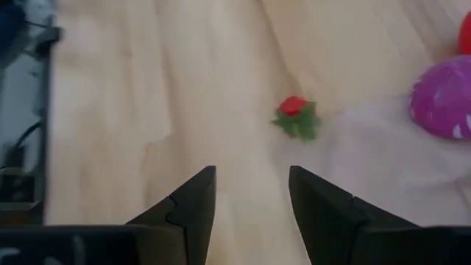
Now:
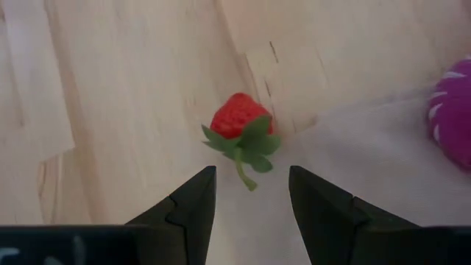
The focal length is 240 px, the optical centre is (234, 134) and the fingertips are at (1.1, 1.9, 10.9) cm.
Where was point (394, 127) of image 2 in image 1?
[390, 115]
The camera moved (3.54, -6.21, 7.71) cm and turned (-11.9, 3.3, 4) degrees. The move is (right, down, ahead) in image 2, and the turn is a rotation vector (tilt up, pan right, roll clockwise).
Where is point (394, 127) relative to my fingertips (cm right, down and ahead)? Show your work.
Match in image 1: (390, 115)
Lens distortion: small
Corrected for the turn = (390, 115) rotated by (11.9, -3.3, -4) degrees = (374, 54)
Shift in y = 54 - 127 = -73 px
Pixels from centre = 54 - 134 = -80 px
Depth = (focal length * move down - pixels from centre * move ahead) / shift = (240 * (-6.21) - (-80) * 7.71) / (-73) = (-1490.4 - (-616.8)) / (-73) = -873.6 / (-73) = 12.0 cm
Right of the camera = (x - centre x) * depth / focal length = (394 - 234) * 12.0 / 240 = 8.0 cm
Down from the camera = (y - centre y) * depth / focal length = (127 - 134) * 12.0 / 240 = -0.3 cm
Offset = (right, down, depth) - fingertips = (8.0, -0.3, 12.0) - (1.1, 1.9, 10.9) = (6.9, -2.2, 1.1) cm
Between the fingers? no
